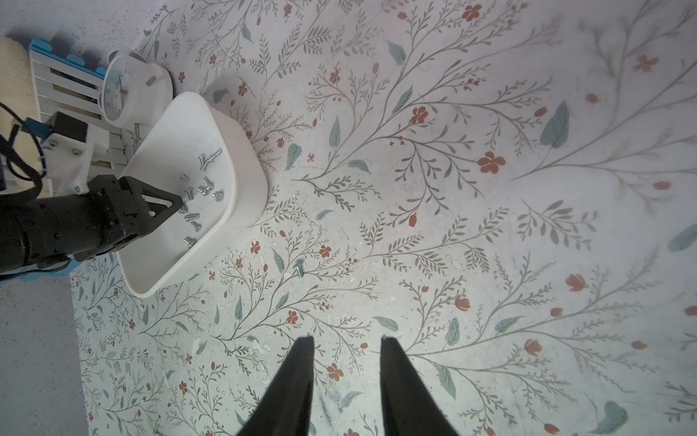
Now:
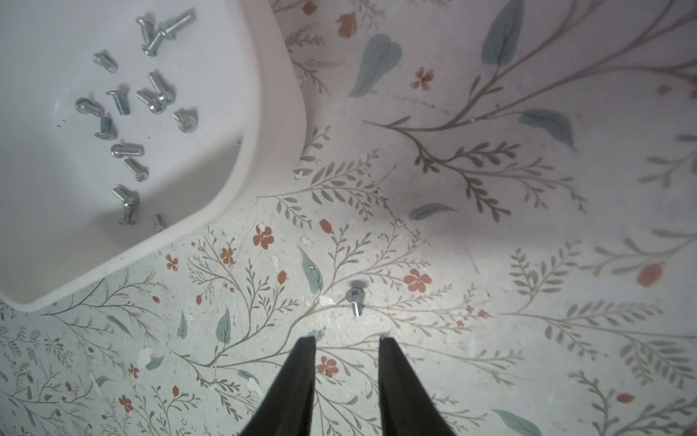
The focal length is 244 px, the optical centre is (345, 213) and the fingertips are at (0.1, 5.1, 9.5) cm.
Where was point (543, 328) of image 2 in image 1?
[381, 260]
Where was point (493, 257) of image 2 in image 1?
[353, 229]
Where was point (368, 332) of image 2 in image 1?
[308, 288]
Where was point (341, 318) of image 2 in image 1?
[295, 284]
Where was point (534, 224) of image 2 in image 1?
[364, 209]
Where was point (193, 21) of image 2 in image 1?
[221, 153]
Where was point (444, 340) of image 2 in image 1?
[342, 281]
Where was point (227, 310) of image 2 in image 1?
[240, 297]
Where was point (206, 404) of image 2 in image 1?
[230, 370]
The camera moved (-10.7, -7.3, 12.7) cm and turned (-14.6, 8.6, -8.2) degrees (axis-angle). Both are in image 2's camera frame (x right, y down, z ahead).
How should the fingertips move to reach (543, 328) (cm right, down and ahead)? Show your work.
In image 1: (381, 260)
Lens distortion: small
Corrected for the turn = (381, 260) rotated by (14.6, -8.6, 8.2) degrees = (341, 199)
Disparity in x = 341 - 543 = -202 px
Pixels from centre = 341 - 345 = -4 px
Depth = (focal length × move right - pixels from centre × move ahead) / disparity = (244 × (-10.7) - (-4) × 12.7) / (-202) = (-2610.8 - (-50.8)) / (-202) = -2560 / (-202) = 12.7 cm
Right of the camera ≈ 10.3 cm
Down from the camera ≈ 5.6 cm
Offset = (right, down, depth) - fingertips = (10.3, 5.6, 12.7) - (0.1, 5.1, 9.5) = (10.2, 0.5, 3.2) cm
Between the fingers? no
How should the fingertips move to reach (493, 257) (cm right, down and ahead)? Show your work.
In image 1: (353, 229)
Lens distortion: small
Corrected for the turn = (353, 229) rotated by (14.6, -8.6, 8.2) degrees = (318, 165)
Disparity in x = 318 - 493 = -175 px
Pixels from centre = 318 - 345 = -27 px
Depth = (focal length × move right - pixels from centre × move ahead) / disparity = (244 × (-10.7) - (-27) × 12.7) / (-175) = (-2610.8 - (-342.9)) / (-175) = -2267.9 / (-175) = 13.0 cm
Right of the camera = (x - centre x) × depth / focal length = (493 - 345) × 13.0 / 244 = 7.9 cm
Down from the camera = (y - centre y) × depth / focal length = (257 - 213) × 13.0 / 244 = 2.3 cm
Offset = (right, down, depth) - fingertips = (7.9, 2.3, 13.0) - (0.1, 5.1, 9.5) = (7.8, -2.8, 3.5) cm
Between the fingers? no
